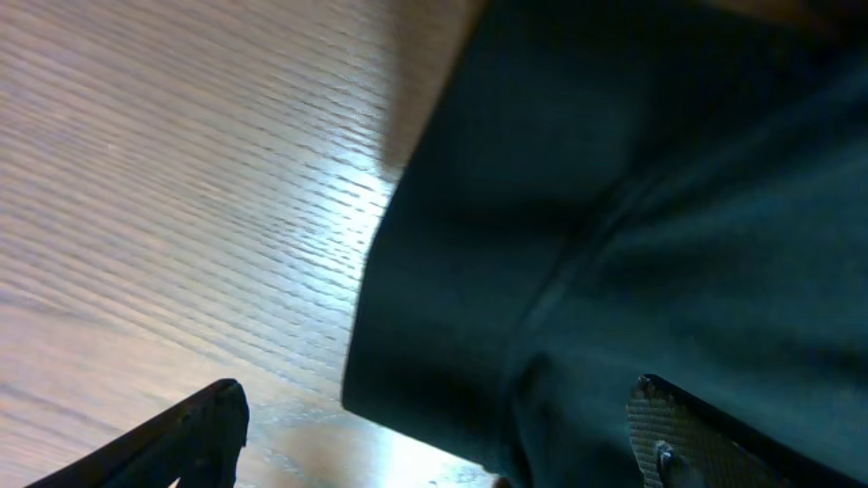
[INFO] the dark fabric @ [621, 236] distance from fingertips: 3.6 inches
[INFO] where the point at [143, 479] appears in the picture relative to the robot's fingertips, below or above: below
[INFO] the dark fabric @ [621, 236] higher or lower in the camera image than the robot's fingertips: higher
